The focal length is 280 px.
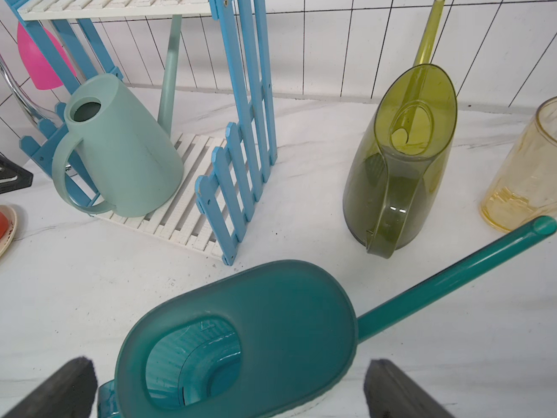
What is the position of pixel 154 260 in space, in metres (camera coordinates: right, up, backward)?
(-0.198, -0.077, -0.423)

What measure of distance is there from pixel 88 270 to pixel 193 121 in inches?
13.80

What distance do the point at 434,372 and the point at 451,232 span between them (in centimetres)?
17.3

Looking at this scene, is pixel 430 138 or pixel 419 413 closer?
pixel 419 413

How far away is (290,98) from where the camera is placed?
0.63m

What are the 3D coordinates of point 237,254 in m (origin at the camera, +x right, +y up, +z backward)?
(-0.064, -0.064, -0.420)

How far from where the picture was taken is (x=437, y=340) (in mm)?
349

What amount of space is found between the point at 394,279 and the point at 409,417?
32.9cm

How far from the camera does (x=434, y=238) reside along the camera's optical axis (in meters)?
0.42

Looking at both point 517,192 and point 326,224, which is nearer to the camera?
point 517,192

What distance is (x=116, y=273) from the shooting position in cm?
41.3

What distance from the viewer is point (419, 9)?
0.47 meters

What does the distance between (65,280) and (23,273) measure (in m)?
0.09

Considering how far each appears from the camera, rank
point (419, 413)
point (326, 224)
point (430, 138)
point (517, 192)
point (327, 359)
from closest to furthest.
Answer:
point (419, 413), point (327, 359), point (430, 138), point (517, 192), point (326, 224)

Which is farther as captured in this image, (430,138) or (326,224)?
(326,224)

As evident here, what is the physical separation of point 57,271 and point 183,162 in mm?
278

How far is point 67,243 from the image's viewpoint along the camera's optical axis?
44.8 centimetres

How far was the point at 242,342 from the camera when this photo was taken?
0.615 ft

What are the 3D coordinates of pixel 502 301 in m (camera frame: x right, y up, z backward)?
(0.251, -0.099, -0.371)

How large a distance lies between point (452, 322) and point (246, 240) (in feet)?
0.88

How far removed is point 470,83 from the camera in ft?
1.77

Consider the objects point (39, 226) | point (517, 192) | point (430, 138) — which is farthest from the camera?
point (39, 226)

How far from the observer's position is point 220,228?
34.6 centimetres
